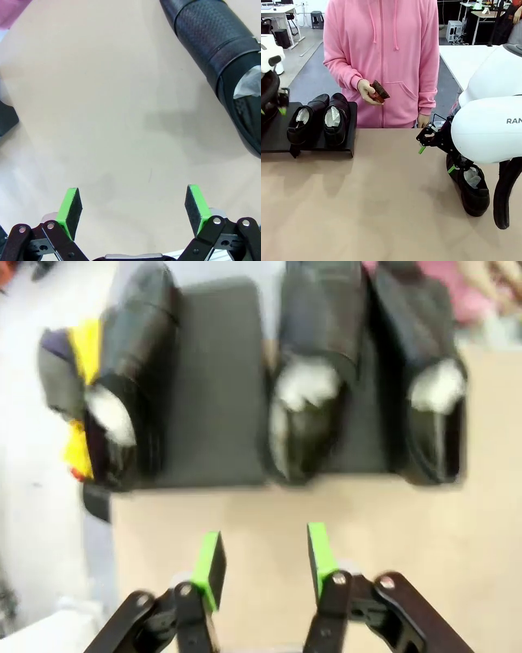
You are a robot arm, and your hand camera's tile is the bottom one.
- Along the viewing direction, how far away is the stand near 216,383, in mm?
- 320 millimeters
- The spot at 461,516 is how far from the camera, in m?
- 0.361 meters
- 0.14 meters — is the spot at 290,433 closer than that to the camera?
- no
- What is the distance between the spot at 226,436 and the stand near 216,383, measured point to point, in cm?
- 6.1 centimeters
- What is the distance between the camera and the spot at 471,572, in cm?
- 35.3 centimeters
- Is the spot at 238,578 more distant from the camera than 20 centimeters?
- yes
